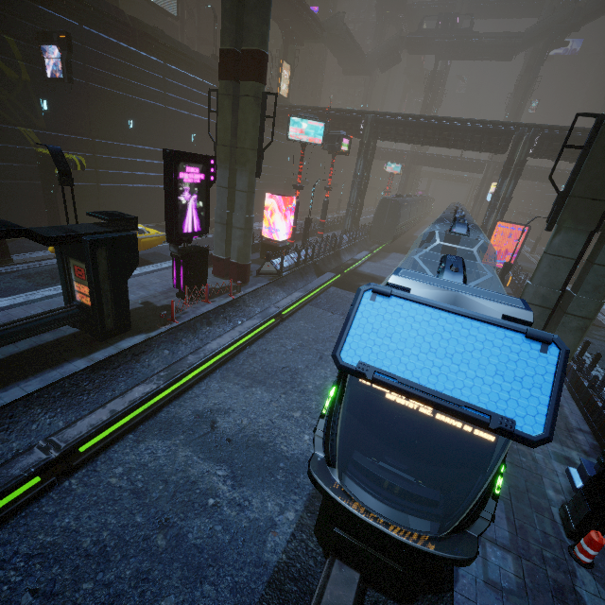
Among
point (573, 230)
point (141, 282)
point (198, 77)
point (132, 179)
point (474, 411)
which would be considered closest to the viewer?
point (474, 411)

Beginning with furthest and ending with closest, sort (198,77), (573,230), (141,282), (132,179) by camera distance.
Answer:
(198,77) > (132,179) > (141,282) > (573,230)

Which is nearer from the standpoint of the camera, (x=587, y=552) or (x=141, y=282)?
(x=587, y=552)

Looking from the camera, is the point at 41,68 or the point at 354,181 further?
the point at 354,181

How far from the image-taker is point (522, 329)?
12.2 feet

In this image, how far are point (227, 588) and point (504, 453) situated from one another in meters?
5.42

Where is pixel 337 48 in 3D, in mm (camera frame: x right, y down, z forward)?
(6017, -44261, 52750)

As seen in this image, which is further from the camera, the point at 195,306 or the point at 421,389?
the point at 195,306

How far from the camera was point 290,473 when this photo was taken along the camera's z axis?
25.8ft

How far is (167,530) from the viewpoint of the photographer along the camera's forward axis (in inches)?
247

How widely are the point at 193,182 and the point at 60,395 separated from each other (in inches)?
336

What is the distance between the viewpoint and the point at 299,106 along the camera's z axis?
1250 inches

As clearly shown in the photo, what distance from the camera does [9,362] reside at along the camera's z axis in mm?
8461

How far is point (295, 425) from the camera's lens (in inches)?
367

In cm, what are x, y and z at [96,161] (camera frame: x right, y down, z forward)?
(-1412, -971, 2078)

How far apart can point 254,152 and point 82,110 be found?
14.2m

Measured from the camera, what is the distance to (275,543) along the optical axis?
20.8 feet

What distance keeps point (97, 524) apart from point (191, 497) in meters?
1.80

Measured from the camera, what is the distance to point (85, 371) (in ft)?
28.8

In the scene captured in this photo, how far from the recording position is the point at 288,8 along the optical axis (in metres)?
35.7

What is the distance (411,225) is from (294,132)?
3187cm

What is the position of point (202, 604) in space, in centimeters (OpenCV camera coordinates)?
(-175, 531, 532)

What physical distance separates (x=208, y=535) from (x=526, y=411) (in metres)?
6.43
